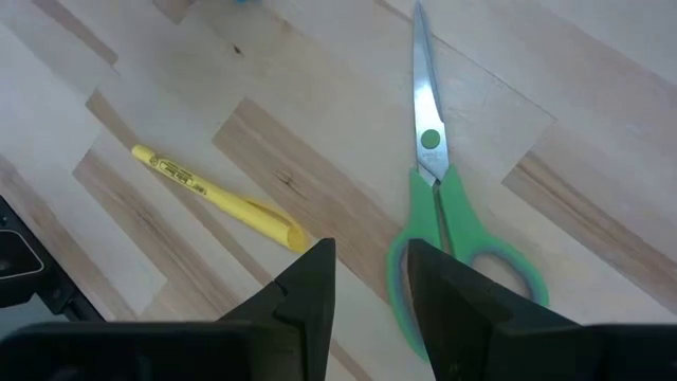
1. In a horizontally mirrored copy of this shot, the yellow highlighter at (217, 196) sits on which side of the scissors at (439, 201), left or right?
Right.
2. After a quarter turn to the left, which edge would the yellow highlighter at (217, 196) be closer to, the top or bottom?
Bottom.
